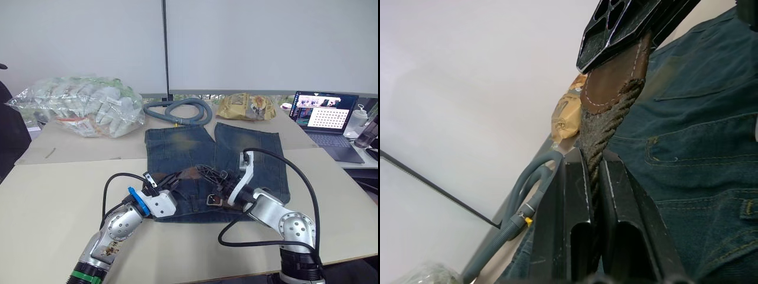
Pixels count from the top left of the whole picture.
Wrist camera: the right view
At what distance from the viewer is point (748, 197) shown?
144 millimetres

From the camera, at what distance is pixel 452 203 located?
65.3 centimetres

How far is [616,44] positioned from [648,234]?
6.7 cm

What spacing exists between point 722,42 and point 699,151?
185 millimetres

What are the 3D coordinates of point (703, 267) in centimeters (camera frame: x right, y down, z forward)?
(8.1, 7.4, 13.8)

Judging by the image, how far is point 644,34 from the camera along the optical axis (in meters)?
0.088

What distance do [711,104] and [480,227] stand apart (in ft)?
2.106

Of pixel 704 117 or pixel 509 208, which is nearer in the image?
pixel 704 117

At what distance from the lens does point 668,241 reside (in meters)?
0.059

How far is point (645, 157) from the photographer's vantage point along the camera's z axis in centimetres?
26.1

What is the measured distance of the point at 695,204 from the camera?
175 mm

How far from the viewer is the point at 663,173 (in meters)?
0.223

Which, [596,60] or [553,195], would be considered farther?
[596,60]

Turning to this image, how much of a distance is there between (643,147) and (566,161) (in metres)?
0.219

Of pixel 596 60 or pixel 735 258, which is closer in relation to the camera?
pixel 596 60

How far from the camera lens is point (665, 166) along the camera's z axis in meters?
0.225

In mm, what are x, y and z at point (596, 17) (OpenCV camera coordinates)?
(13, -56, 104)
